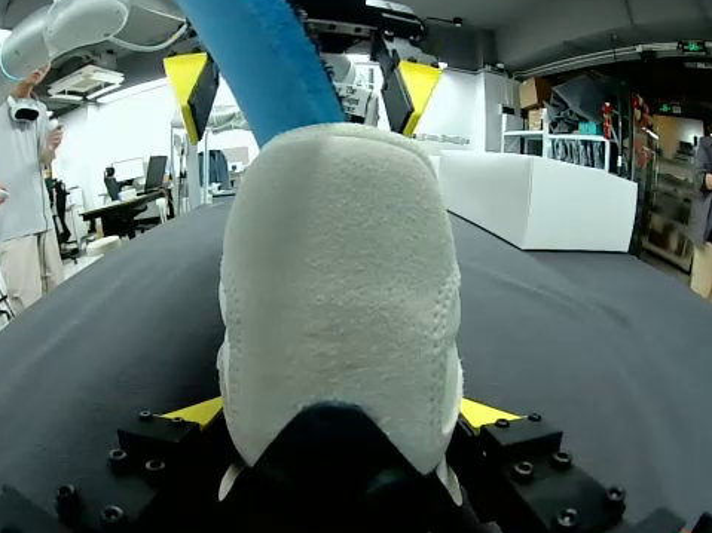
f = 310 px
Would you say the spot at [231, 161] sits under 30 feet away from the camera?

Yes

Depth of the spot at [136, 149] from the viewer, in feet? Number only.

13.1

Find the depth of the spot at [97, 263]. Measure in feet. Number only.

1.2

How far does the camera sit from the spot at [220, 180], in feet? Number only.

10.9

